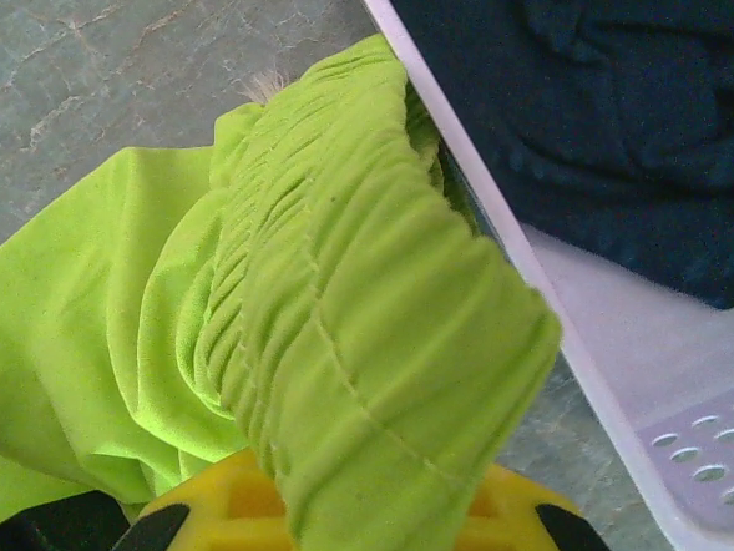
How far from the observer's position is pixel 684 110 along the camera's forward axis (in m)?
0.177

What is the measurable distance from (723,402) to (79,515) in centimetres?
24.6

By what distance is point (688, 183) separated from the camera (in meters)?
0.176

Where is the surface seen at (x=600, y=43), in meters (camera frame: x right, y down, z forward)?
(0.087, -0.086, 0.179)

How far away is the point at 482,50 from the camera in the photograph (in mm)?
182

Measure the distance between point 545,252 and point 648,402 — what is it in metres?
0.072

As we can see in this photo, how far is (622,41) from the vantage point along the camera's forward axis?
179 millimetres

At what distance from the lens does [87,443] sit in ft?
0.599

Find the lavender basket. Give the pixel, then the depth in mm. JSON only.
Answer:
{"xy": [629, 347], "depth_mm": 198}

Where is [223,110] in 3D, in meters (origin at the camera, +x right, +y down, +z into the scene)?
(-0.072, -0.083, 0.242)

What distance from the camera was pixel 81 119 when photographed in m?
0.260

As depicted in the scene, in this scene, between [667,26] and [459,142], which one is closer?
[459,142]

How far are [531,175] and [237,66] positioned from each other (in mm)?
156

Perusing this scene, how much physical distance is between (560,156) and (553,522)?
0.154m

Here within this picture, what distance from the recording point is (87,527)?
0.183m

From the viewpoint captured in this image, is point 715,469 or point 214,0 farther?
point 214,0

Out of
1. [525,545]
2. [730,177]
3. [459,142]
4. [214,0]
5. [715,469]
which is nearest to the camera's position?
[525,545]

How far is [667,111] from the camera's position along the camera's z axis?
177 mm
